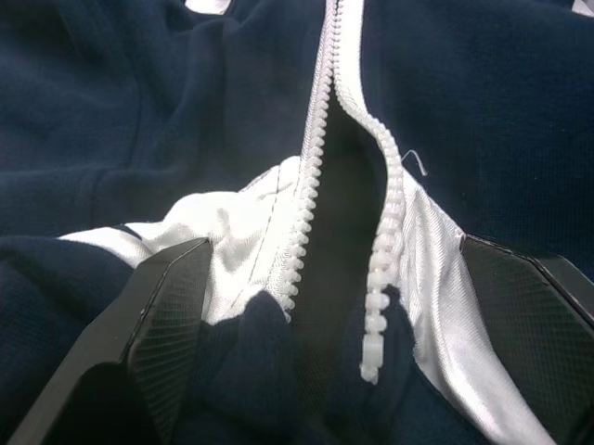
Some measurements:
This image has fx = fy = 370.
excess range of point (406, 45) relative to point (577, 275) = 49 mm
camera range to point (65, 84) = 137 mm
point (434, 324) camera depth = 81 mm
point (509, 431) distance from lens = 70 mm
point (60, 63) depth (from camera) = 140 mm
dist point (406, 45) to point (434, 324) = 88 mm
